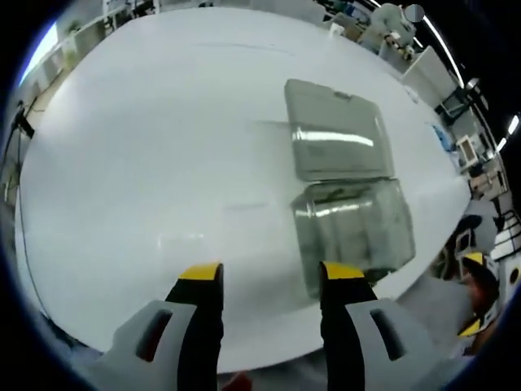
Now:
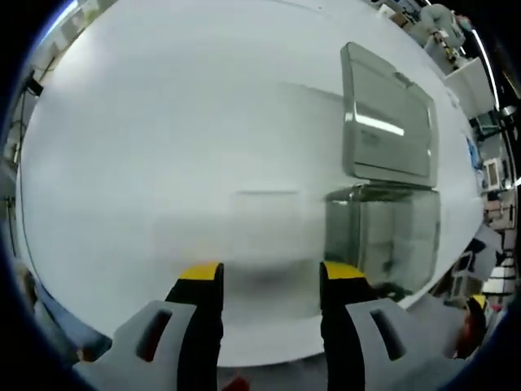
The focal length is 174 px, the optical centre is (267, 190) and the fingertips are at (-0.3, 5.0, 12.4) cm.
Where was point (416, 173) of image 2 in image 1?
[370, 168]
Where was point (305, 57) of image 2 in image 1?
[261, 94]
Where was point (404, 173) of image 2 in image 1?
[358, 171]
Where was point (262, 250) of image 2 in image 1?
[248, 253]
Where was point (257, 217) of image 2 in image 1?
[241, 228]
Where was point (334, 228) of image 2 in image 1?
[302, 227]
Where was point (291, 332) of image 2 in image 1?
[289, 328]
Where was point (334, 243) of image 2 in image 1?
[305, 239]
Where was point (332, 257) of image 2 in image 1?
[307, 250]
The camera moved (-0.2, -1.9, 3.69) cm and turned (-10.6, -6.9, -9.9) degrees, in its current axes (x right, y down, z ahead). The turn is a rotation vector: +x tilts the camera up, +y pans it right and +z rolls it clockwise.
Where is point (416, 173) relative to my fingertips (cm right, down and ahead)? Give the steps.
Same point in image 1: (370, 168)
Lens distortion: too large to triangulate
Estimated depth: about 14.0 cm
Right of the camera: about 16.6 cm
Down from the camera: about -1.9 cm
From the fingertips = (right, down, depth) - fingertips = (16.6, -1.9, 14.0) - (-0.3, 5.0, 12.4) = (16.9, -6.9, 1.6) cm
Between the fingers? no
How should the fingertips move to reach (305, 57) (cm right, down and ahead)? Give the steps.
Same point in image 1: (261, 94)
Lens distortion: too large to triangulate
Estimated depth: about 17.0 cm
Right of the camera: about 4.9 cm
Down from the camera: about -16.9 cm
From the fingertips = (right, down, depth) - fingertips = (4.9, -16.9, 17.0) - (-0.3, 5.0, 12.4) = (5.2, -21.9, 4.6) cm
Between the fingers? no
